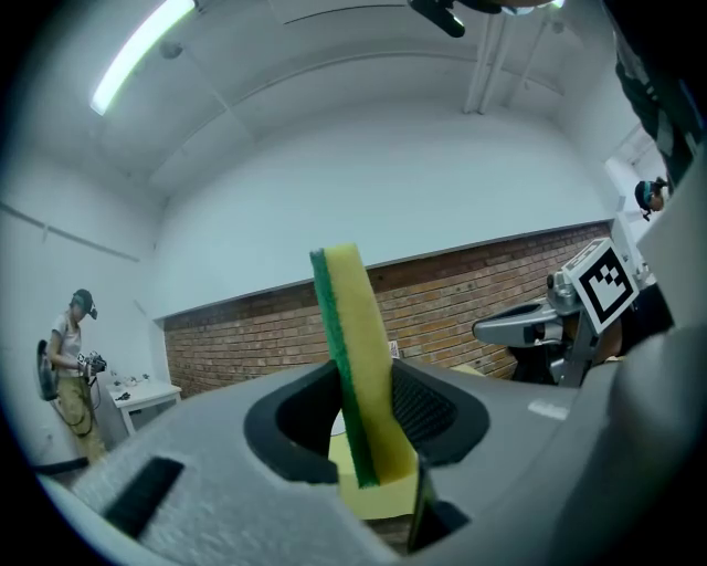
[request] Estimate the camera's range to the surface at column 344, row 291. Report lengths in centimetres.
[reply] approx. 10.8 cm
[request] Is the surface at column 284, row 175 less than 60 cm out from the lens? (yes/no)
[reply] no
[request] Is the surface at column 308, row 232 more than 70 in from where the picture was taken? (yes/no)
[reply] no
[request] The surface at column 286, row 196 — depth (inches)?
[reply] approx. 41.0 in
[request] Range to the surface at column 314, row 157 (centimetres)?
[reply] approx. 106.4 cm
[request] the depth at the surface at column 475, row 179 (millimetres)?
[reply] approx. 851 mm
